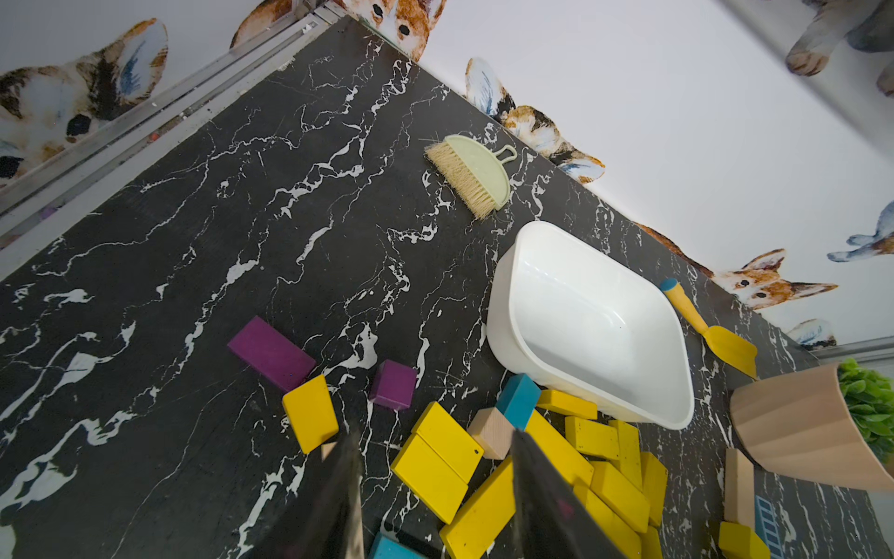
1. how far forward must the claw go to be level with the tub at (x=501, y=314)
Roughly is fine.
0.19 m or so.
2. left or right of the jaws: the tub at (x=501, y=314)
Confirmed: right.
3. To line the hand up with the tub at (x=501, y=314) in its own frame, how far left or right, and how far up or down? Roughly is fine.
You'd move 0.06 m right and 0.08 m down.
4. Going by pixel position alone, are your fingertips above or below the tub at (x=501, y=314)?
In the image, the fingertips are below the tub at (x=501, y=314).
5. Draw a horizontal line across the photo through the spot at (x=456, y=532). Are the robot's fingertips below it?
No.
